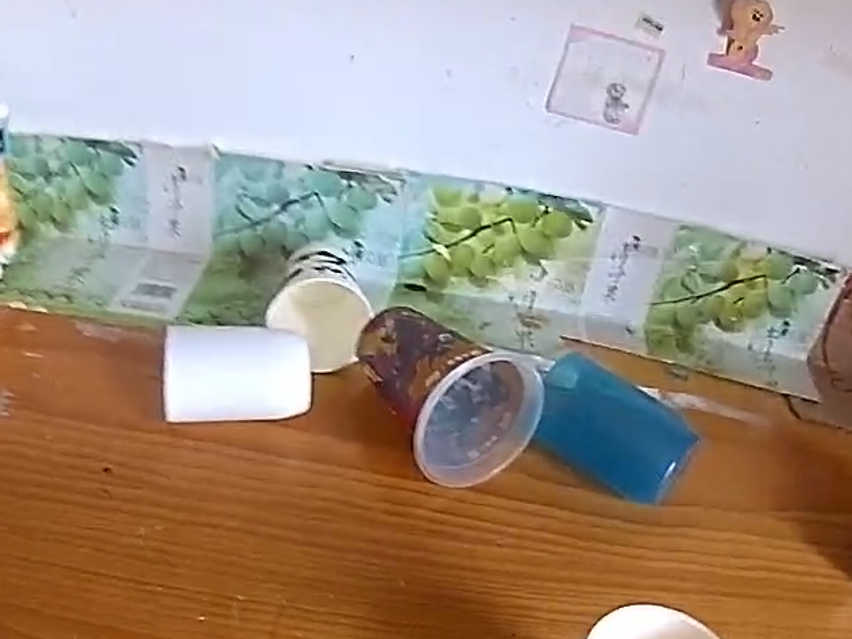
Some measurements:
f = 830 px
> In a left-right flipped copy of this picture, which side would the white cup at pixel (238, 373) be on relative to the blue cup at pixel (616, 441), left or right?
right
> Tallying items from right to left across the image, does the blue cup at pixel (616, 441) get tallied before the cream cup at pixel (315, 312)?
yes
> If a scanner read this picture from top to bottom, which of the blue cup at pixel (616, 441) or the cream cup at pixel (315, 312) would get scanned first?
the cream cup
